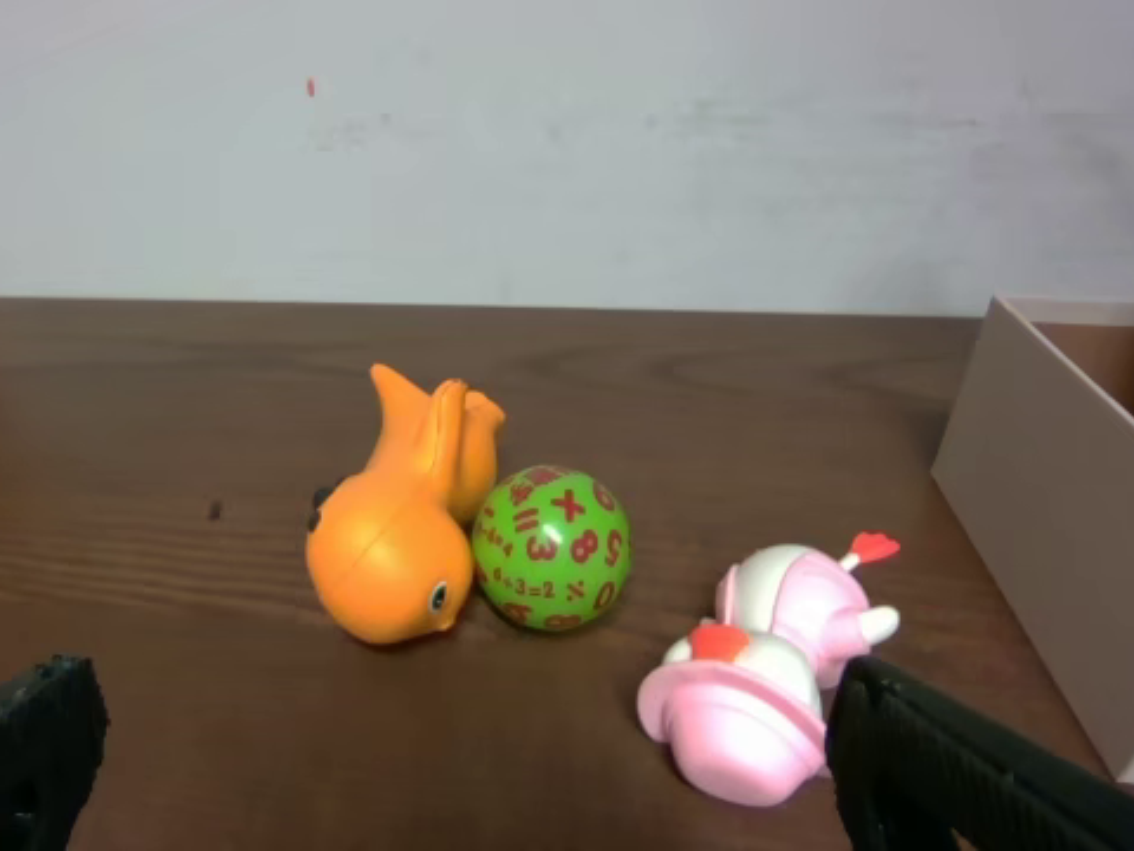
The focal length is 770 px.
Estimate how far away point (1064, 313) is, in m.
0.36
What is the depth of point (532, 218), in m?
0.59
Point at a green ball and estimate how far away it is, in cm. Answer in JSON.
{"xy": [554, 523], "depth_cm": 29.6}
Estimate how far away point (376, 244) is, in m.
0.63
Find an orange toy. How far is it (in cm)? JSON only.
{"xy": [386, 547], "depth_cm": 29.5}
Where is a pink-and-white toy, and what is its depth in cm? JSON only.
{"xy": [726, 700], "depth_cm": 24.4}
